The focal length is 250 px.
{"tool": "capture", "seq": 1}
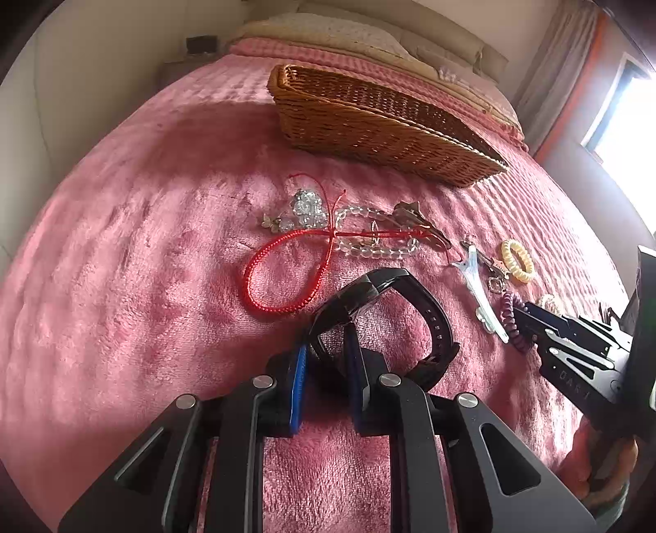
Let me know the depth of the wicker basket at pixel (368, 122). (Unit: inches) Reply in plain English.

That's 7.2 inches.

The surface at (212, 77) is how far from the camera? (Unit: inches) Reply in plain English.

Close to 14.1 inches.

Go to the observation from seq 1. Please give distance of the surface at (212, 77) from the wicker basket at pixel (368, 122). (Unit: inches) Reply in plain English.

Straight line: 16.5 inches.

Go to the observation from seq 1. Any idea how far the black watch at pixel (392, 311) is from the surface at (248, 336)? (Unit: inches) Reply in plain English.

My estimate is 3.2 inches.

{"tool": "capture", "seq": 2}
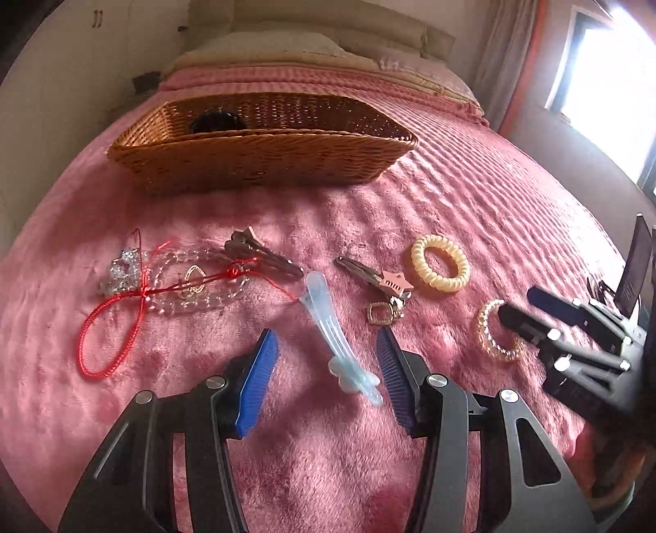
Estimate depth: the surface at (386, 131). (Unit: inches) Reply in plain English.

9.9 inches or so.

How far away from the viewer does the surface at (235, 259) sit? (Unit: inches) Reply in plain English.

Maybe 6.2 inches.

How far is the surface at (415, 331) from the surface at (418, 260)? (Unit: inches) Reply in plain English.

Roughly 2.4 inches.

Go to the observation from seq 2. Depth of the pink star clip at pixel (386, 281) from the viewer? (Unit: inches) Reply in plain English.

Approximately 6.4 inches.

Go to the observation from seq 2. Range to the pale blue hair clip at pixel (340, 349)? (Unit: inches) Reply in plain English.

The camera is 5.1 inches from the pale blue hair clip at pixel (340, 349).

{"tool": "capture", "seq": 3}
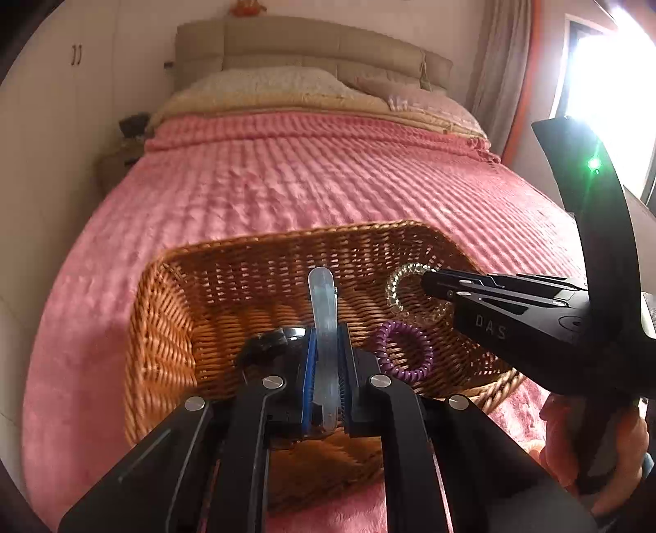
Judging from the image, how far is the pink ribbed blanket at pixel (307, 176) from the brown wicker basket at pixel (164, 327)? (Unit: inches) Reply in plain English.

Around 15.3 inches.

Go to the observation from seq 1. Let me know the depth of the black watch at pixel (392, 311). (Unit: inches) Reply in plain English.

Somewhere near 5.7 inches.

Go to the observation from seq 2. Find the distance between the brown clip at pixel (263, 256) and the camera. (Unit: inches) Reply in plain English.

Estimated at 6.2 inches.

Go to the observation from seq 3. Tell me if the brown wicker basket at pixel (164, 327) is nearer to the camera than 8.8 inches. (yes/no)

Yes.

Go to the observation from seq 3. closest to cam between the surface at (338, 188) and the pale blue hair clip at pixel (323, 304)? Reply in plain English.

Should be the pale blue hair clip at pixel (323, 304).

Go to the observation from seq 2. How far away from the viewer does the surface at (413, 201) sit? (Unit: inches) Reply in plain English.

Roughly 9.7 inches.

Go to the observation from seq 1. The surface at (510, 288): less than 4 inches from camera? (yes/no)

No.

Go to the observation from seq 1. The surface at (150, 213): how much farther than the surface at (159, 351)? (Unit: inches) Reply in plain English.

Just about 1.7 inches.

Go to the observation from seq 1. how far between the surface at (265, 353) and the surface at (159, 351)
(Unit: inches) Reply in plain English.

Around 2.1 inches.

